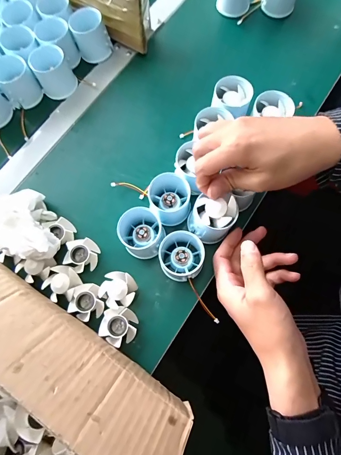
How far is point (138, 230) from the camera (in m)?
0.321
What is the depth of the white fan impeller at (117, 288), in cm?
34.2
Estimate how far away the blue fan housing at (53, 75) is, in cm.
42.0
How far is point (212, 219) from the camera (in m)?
0.311
